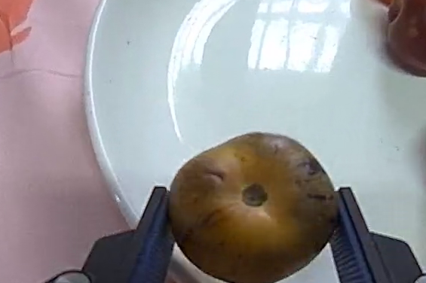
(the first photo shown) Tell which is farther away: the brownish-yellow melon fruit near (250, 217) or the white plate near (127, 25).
the white plate

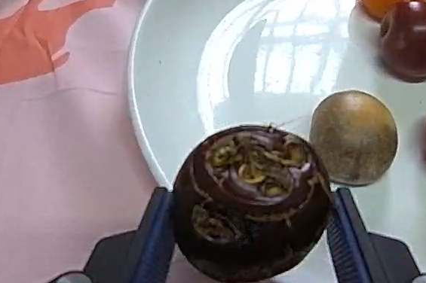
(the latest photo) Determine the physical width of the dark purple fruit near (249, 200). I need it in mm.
39 mm

